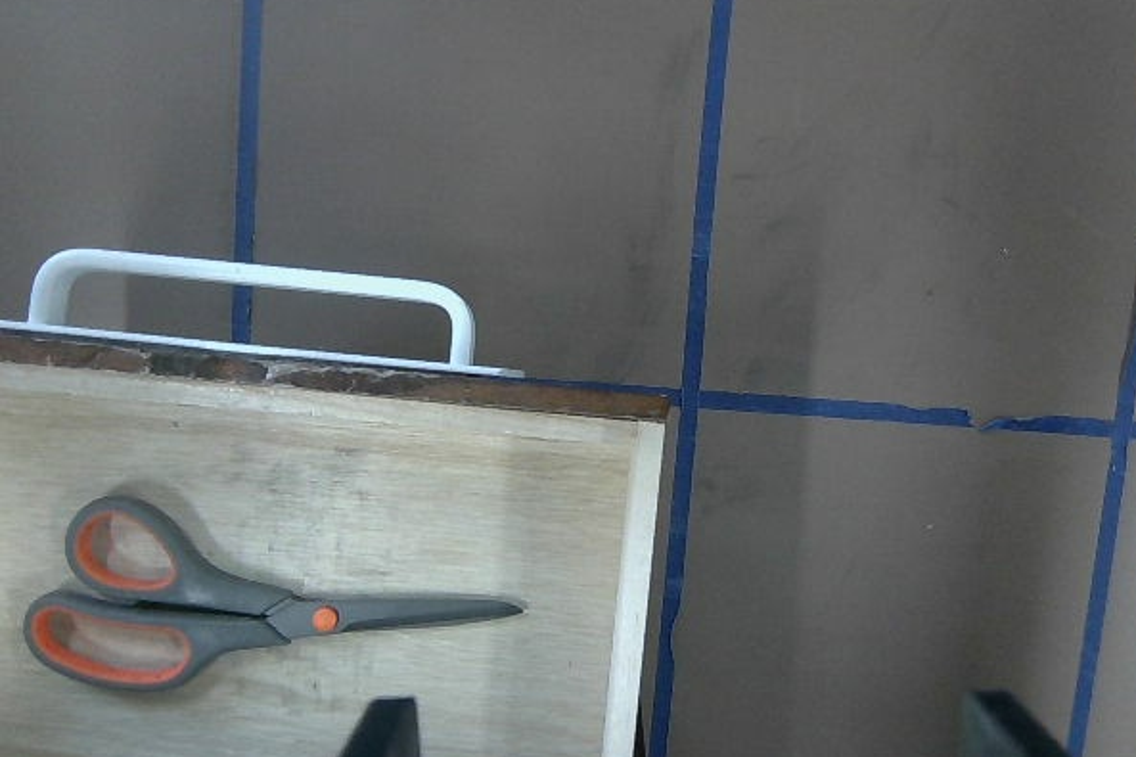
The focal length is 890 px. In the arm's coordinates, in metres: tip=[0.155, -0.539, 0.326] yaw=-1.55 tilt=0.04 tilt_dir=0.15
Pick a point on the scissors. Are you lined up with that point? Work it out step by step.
Scissors: at (173, 610)
Where the gripper would land: (652, 512)
Gap right in the image ≈ -0.199 m
Gap up in the image ≈ -0.044 m
Image right, in the arm's axes = (cos(yaw), sin(yaw)) = (cos(-1.55), sin(-1.55)) = (0.021, -1.000)
Image up, in the arm's axes = (-sin(yaw), cos(yaw)) = (1.000, 0.021)
Move = gap right × image right + gap up × image up = -0.199 × (0.021, -1.000) + (-0.044) × (1.000, 0.021) = (-0.048, 0.198) m
New position = tip + move = (0.155, -0.539) + (-0.048, 0.198) = (0.107, -0.341) m
Length of the move = √((-0.048)² + 0.198²) = 0.204 m
Lined up (within 0.02 m)? 0.204 ≥ 0.02, so no
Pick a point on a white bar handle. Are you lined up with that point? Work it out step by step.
White bar handle: at (66, 269)
Where the gripper would land: (652, 512)
Gap right in the image ≈ -0.222 m
Gap up in the image ≈ 0.097 m
Image right, in the arm's axes = (cos(yaw), sin(yaw)) = (cos(-1.55), sin(-1.55)) = (0.021, -1.000)
Image up, in the arm's axes = (-sin(yaw), cos(yaw)) = (1.000, 0.021)
Move = gap right × image right + gap up × image up = -0.222 × (0.021, -1.000) + 0.097 × (1.000, 0.021) = (0.092, 0.224) m
New position = tip + move = (0.155, -0.539) + (0.092, 0.224) = (0.247, -0.315) m
Length of the move = √(0.092² + 0.224²) = 0.242 m
Lined up (within 0.02 m)? 0.242 ≥ 0.02, so no
